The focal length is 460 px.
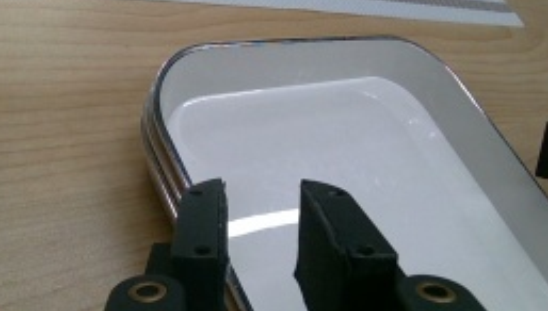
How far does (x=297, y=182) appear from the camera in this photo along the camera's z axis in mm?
171

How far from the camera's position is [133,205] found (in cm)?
13.9

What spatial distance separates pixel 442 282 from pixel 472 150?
0.157 metres

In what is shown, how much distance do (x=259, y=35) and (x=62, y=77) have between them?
9.8 centimetres

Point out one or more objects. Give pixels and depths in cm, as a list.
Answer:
- tray (325, 131): 19.1 cm

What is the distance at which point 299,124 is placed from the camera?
0.186 metres

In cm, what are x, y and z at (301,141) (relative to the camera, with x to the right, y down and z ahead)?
(1.0, -0.5, 18.2)

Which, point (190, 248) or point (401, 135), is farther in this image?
point (401, 135)

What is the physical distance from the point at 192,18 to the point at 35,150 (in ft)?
0.322

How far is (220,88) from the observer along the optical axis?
0.171 meters

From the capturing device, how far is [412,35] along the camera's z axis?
0.974 feet

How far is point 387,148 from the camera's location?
0.663ft

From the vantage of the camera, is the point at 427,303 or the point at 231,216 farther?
the point at 231,216

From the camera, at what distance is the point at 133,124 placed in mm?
156

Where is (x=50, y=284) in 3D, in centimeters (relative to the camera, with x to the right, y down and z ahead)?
(-5.9, 3.4, 11.4)

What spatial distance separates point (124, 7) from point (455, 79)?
0.471 ft

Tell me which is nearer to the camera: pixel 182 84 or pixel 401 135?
pixel 182 84

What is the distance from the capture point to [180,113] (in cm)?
16.2
